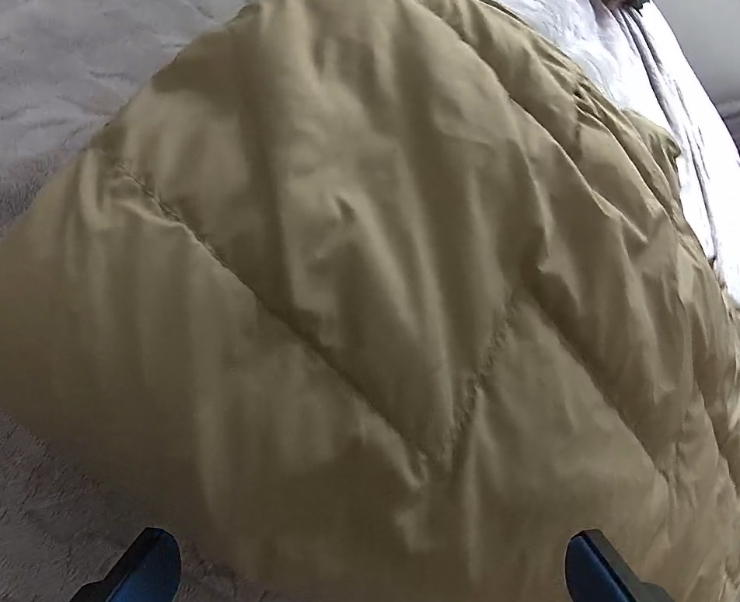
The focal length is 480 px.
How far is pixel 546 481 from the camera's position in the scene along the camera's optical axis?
0.115m

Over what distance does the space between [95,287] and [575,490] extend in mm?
127

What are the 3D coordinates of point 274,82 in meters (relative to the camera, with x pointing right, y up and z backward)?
(-0.021, 0.050, -0.100)

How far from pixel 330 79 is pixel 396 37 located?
29 millimetres

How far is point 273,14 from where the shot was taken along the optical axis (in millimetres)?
105

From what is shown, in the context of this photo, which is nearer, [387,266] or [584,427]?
[387,266]

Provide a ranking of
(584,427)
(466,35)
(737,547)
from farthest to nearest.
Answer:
(737,547)
(466,35)
(584,427)

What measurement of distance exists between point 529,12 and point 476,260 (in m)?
0.352

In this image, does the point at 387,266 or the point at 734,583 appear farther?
the point at 734,583

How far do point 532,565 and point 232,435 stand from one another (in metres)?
0.091

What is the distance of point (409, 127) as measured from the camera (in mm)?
115

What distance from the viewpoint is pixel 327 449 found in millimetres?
94

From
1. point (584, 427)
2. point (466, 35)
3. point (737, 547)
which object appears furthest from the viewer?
point (737, 547)

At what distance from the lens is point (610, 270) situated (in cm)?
13.7

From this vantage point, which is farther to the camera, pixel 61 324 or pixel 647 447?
pixel 647 447

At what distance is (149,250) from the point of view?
80 millimetres

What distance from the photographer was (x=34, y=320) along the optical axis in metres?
0.069

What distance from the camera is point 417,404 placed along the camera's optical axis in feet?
0.341

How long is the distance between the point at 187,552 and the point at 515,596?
0.314 ft

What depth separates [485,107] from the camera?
128 millimetres

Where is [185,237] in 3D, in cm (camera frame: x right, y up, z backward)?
(-3.4, 1.3, -8.4)

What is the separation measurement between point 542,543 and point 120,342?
115mm

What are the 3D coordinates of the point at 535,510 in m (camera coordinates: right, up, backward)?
(0.044, -0.054, -0.113)
